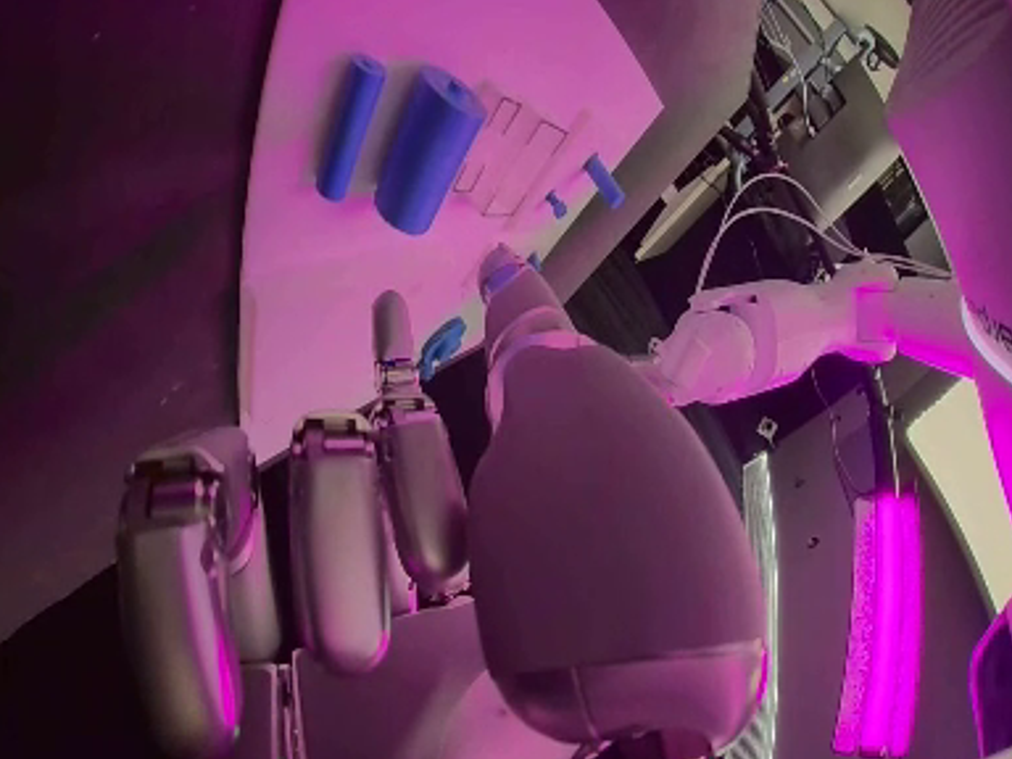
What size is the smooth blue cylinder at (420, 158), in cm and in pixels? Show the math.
Actual size ~ 6.1 cm
Edges: (388, 223), (458, 82)
Apparent size = sqrt((458 - 388)**2 + (223 - 82)**2) = 157 px
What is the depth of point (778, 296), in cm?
34.0
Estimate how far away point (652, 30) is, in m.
0.194
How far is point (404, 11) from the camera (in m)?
0.103
